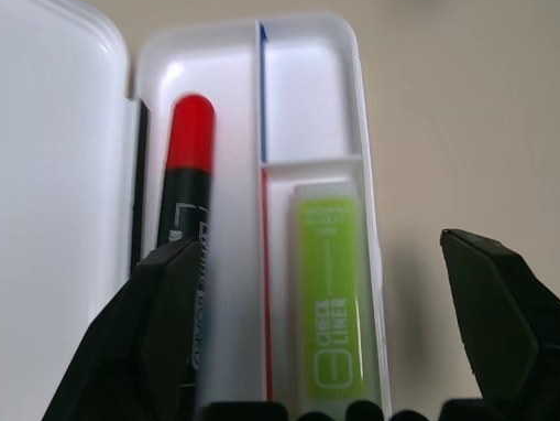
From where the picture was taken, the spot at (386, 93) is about 17cm away.
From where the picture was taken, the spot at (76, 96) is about 16cm away.
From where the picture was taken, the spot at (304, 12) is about 19cm away.
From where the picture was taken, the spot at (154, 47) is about 18cm away.
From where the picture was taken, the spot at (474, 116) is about 17cm away.
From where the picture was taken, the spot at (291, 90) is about 17cm away.
